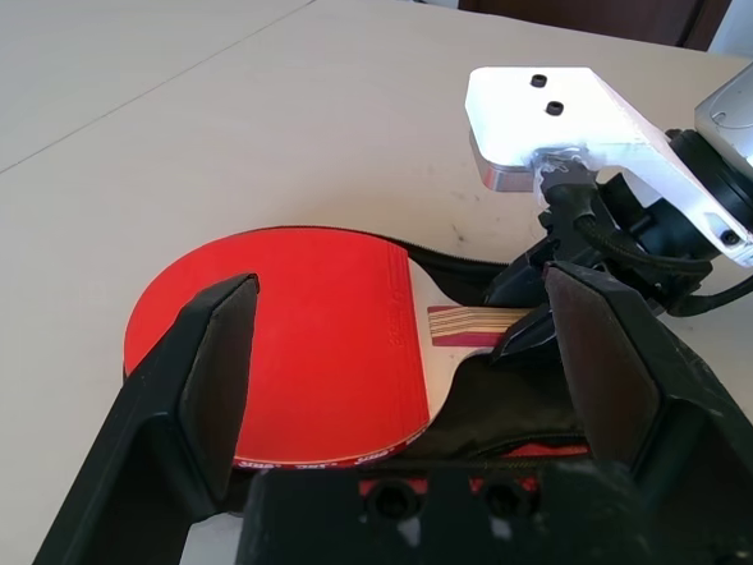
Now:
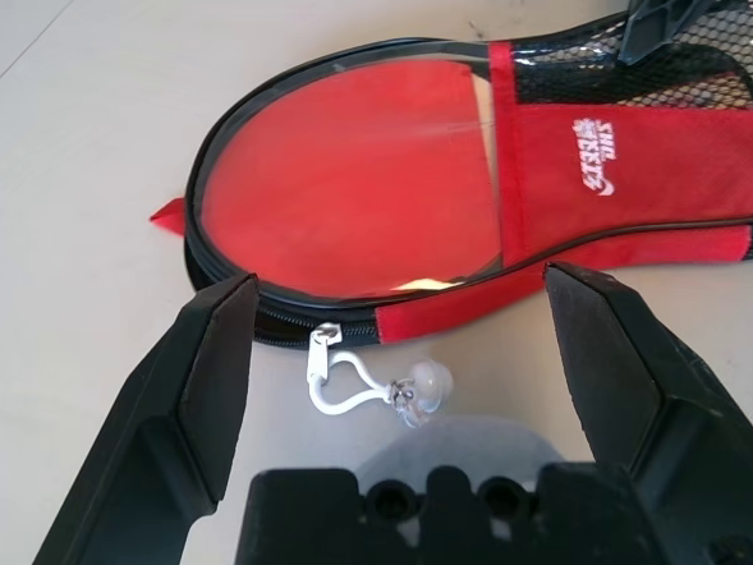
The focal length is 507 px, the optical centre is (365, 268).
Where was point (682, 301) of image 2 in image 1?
hidden
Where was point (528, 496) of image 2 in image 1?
on the gripper
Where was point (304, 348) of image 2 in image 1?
hidden
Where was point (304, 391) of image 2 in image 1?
hidden
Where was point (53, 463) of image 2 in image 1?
out of view
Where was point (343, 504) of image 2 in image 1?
on the gripper
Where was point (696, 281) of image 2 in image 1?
hidden
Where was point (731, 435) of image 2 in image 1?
on the gripper
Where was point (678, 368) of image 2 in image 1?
on the gripper
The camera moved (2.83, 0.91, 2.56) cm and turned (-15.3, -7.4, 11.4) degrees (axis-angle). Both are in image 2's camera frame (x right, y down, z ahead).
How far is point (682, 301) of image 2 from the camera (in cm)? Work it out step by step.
Same point in image 1: hidden, so can't triangulate
Estimated depth ≈ 19.8 cm
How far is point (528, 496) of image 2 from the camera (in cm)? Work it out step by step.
Same point in image 1: it moves with the camera, so can't triangulate
Estimated depth ≈ 6.1 cm
